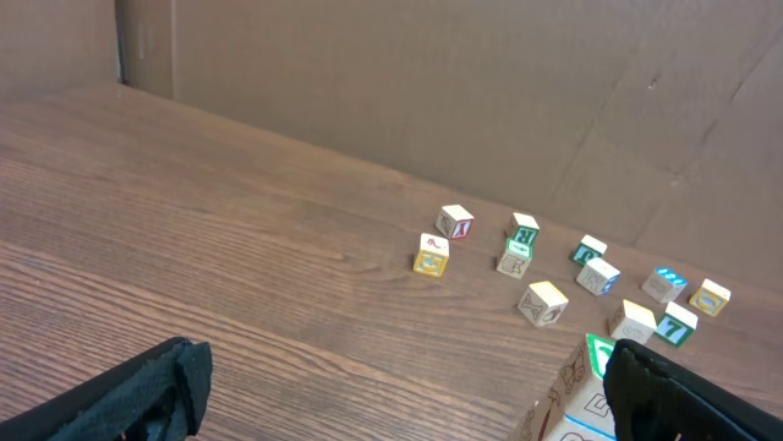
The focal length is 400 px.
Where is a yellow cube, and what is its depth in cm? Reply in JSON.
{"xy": [711, 298], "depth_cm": 48.1}
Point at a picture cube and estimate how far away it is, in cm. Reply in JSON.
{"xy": [455, 219], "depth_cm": 47.4}
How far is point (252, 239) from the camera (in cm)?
39.0
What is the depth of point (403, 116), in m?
0.600
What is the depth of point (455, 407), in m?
0.286
